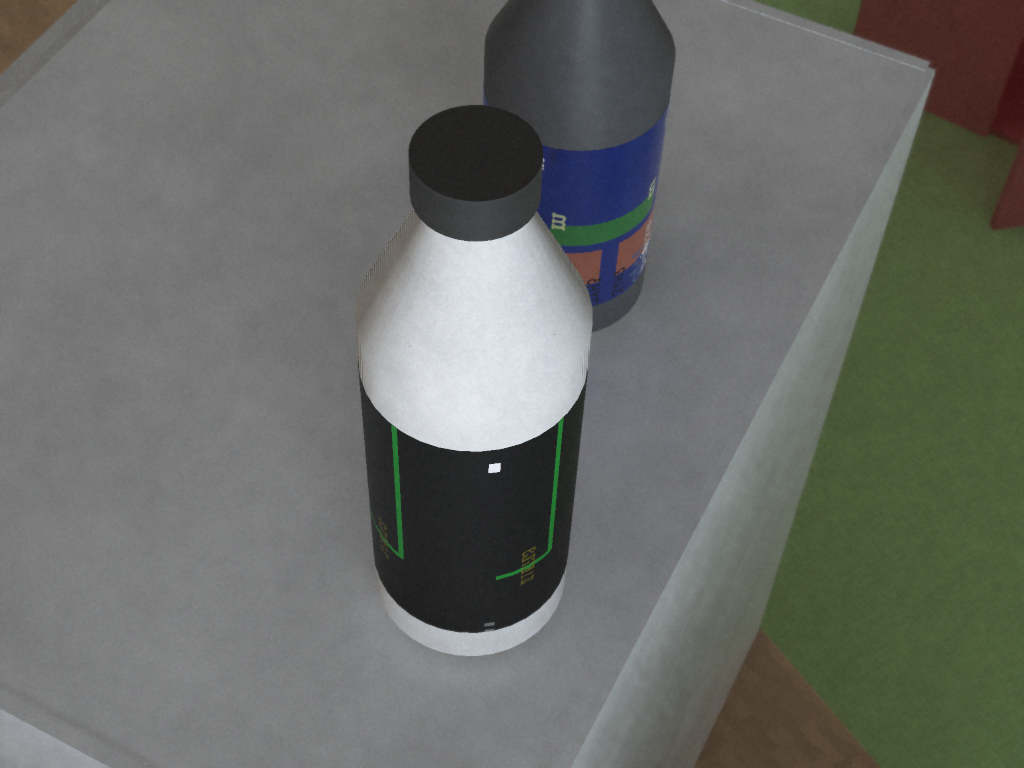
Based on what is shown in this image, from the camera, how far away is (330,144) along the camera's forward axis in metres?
0.615

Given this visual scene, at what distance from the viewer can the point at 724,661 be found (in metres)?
0.865

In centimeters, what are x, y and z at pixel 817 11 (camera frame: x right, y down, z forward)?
(52.6, -64.1, 276.2)

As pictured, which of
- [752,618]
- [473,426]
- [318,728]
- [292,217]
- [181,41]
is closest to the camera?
[473,426]

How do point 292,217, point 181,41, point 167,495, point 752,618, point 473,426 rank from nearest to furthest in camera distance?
1. point 473,426
2. point 167,495
3. point 292,217
4. point 181,41
5. point 752,618

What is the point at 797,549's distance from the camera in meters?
2.117

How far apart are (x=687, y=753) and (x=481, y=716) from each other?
43.3 centimetres

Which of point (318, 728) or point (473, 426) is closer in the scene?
point (473, 426)

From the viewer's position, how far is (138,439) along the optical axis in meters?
0.531

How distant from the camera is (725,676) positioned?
0.919m

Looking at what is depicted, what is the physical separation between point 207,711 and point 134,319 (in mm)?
154

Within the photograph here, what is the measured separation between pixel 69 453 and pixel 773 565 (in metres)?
0.501

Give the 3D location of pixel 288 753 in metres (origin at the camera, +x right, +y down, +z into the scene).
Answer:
(-0.065, 0.107, 0.467)

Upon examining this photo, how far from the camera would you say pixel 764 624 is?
2049 millimetres

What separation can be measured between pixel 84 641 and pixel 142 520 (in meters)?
0.045

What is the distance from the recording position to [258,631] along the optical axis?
19.29 inches

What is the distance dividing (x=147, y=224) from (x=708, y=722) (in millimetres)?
502

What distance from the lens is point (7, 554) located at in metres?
0.504

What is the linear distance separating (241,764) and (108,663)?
5.3 centimetres

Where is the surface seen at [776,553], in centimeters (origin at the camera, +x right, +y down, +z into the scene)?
(14.9, 9.6, 90.6)

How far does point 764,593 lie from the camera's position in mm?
946

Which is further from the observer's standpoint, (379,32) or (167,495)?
(379,32)

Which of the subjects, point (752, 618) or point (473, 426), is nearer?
point (473, 426)
